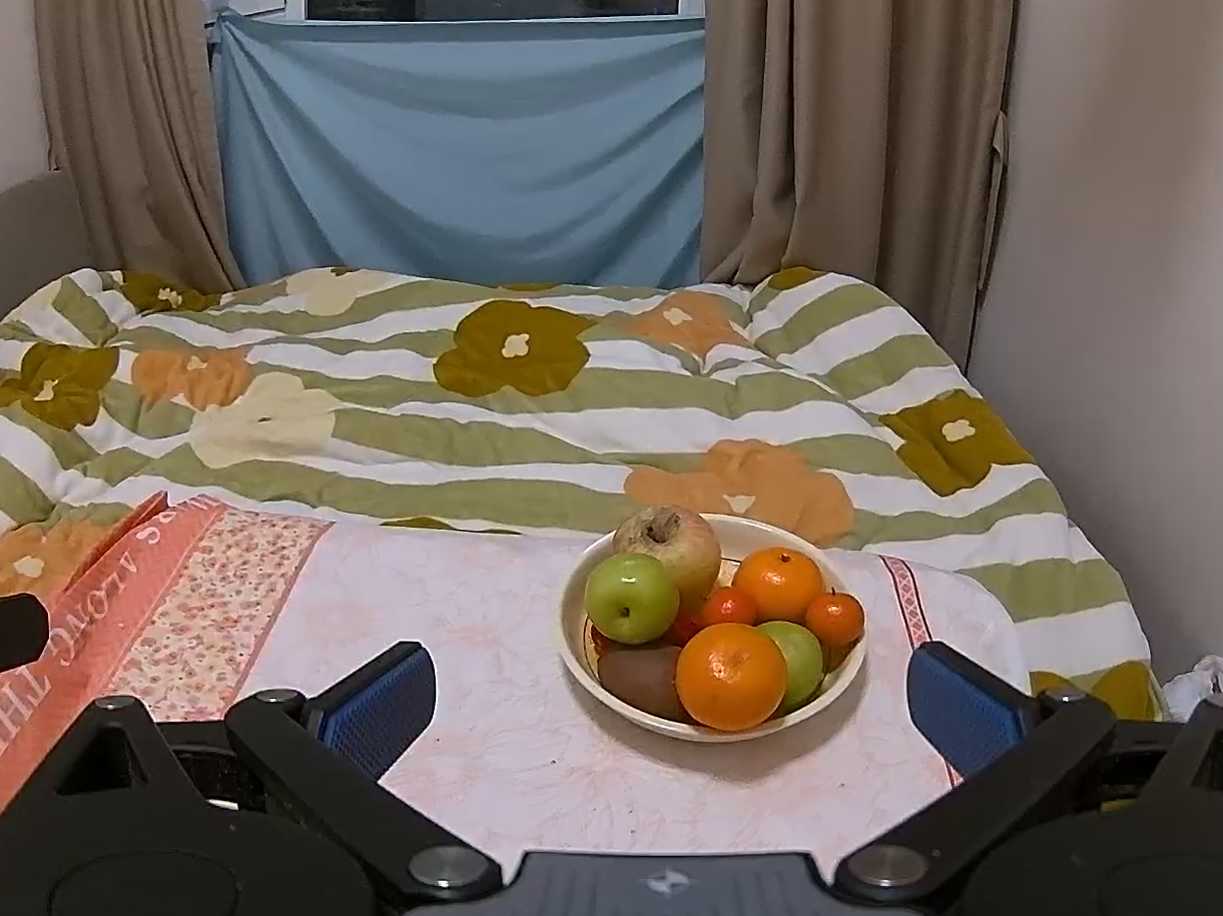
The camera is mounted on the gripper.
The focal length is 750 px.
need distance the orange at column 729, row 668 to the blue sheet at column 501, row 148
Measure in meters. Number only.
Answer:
1.470
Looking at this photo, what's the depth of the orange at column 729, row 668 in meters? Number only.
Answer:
0.380
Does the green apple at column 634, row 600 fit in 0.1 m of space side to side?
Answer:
Yes.
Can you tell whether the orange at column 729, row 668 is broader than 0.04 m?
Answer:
Yes.
